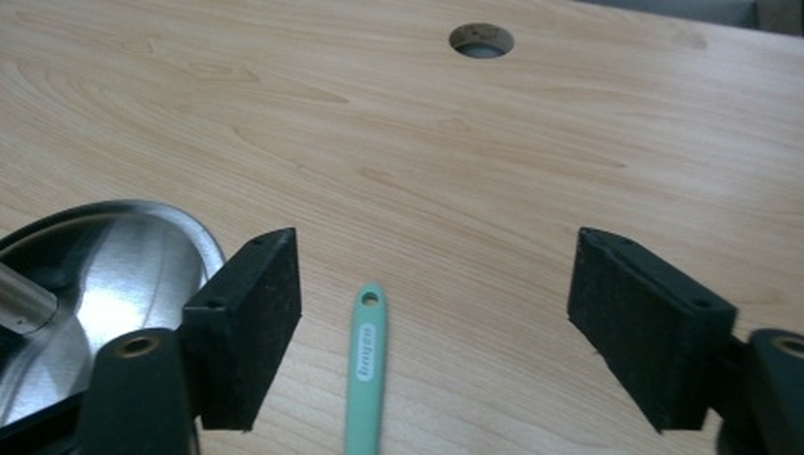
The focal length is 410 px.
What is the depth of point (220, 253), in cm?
20.6
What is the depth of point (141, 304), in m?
0.190
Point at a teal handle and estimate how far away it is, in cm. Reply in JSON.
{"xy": [370, 317], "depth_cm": 17.9}
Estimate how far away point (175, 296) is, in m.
0.192
